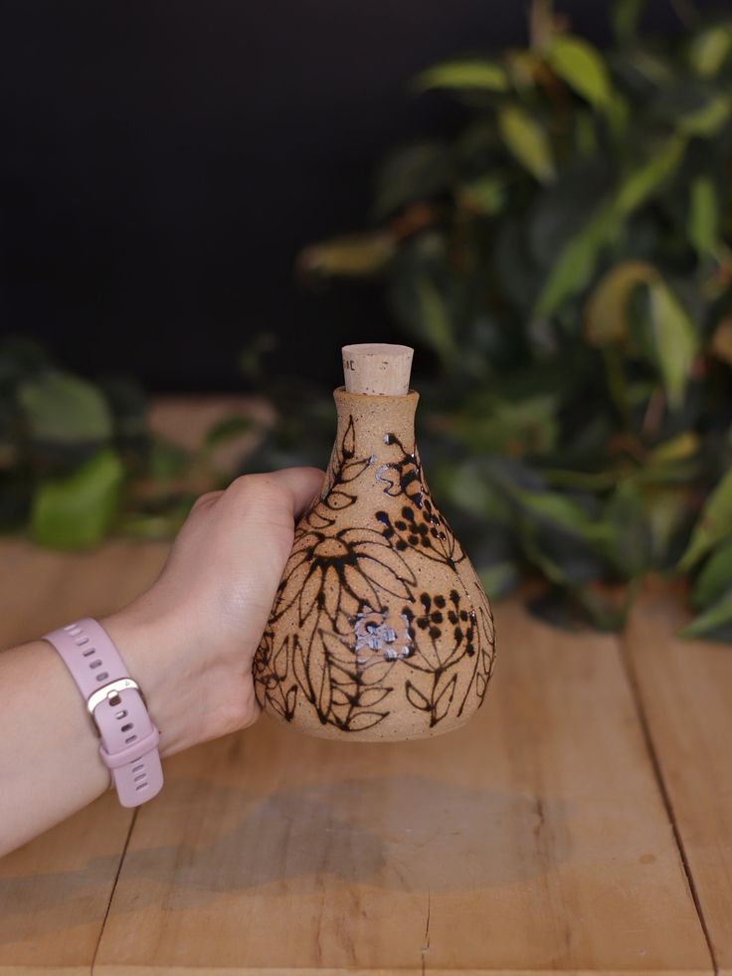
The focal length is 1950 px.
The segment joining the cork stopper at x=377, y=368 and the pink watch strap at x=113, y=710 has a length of fourteen centimetres.
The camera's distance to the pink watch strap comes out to sixty-one centimetres.
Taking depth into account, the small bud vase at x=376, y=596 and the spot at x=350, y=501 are four centimetres apart.
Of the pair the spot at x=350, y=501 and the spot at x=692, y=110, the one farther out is the spot at x=692, y=110.
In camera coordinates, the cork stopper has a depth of sixty-two centimetres.
